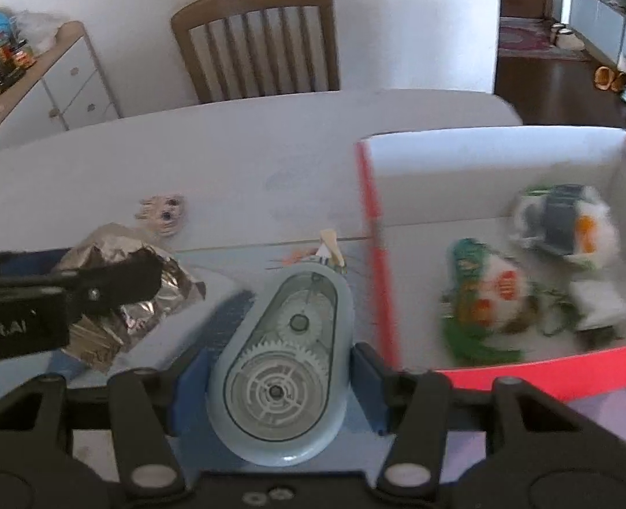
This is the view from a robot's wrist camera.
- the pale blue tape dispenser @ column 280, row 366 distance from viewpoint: 4.8 inches
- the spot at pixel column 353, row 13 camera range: 44.2 inches
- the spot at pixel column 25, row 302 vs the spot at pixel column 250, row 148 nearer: the spot at pixel column 25, row 302
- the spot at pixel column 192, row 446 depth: 12.1 inches
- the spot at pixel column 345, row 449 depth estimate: 11.7 inches
